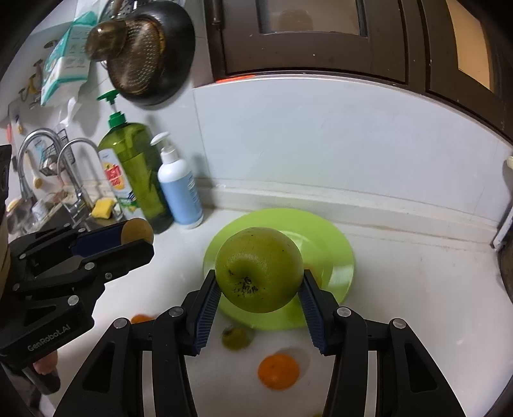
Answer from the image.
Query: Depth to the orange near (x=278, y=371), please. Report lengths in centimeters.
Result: ~14.8 cm
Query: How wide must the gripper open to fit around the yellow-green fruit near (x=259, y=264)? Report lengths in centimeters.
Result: ~4.6 cm
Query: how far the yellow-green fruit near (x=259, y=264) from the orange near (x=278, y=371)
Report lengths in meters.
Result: ~0.137 m
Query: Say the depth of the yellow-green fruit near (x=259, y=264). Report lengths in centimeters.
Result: ~9.1 cm
